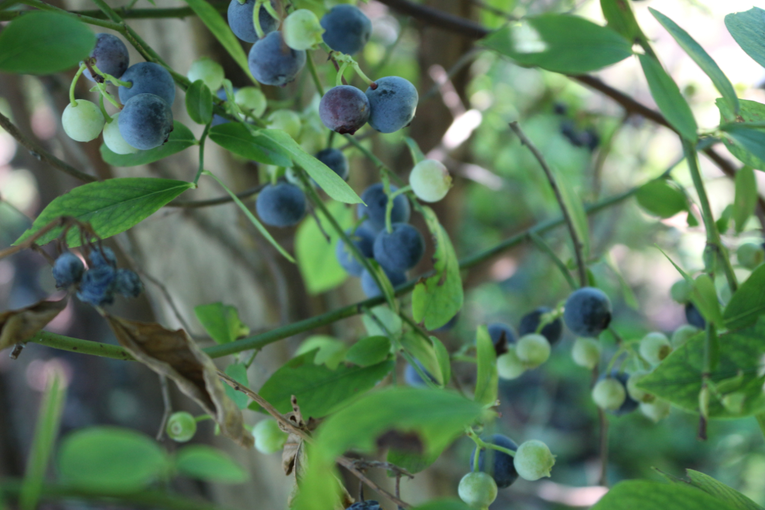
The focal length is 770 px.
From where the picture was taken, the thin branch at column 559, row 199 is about 0.208 m away.
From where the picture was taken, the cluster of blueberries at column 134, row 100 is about 0.150 m away.
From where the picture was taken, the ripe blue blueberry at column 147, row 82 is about 0.159 m away.
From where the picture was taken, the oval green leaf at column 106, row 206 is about 0.162 m away.
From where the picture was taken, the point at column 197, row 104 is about 0.158 m away.
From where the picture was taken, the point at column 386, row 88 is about 0.156 m away.
